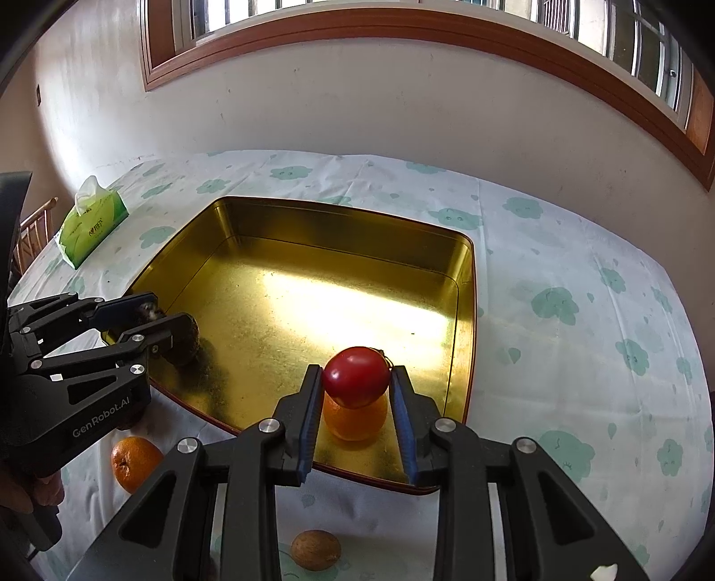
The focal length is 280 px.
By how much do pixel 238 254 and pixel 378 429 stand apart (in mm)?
206

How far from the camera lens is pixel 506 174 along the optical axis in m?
0.435

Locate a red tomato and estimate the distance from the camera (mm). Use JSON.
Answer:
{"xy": [356, 375], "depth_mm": 107}

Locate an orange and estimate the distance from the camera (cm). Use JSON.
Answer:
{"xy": [355, 423], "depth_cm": 13.2}

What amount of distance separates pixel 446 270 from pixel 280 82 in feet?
1.791

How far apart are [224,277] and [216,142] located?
602 mm

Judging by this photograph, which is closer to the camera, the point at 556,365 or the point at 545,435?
the point at 545,435

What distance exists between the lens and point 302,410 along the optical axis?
0.086 m

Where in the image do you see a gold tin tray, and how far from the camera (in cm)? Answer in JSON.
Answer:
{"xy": [339, 223], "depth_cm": 22.5}

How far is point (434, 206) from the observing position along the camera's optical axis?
31.1 cm

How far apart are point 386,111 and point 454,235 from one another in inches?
15.48

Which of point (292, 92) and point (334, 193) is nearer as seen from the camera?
point (334, 193)

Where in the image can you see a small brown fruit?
(315, 556)

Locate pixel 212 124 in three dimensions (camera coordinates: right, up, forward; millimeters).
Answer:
(-380, 475, 544)

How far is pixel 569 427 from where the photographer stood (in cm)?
14.2

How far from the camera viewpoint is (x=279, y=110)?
19.04 inches

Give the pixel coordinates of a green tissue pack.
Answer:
(91,225)

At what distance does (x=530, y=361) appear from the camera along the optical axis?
0.179 m

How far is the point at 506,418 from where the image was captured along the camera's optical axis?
153 millimetres

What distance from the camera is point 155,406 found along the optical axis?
15.2cm

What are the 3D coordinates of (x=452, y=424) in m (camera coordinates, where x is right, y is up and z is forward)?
(0.030, -0.037, 0.075)

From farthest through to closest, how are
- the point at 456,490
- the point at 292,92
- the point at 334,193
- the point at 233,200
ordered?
the point at 292,92, the point at 334,193, the point at 233,200, the point at 456,490
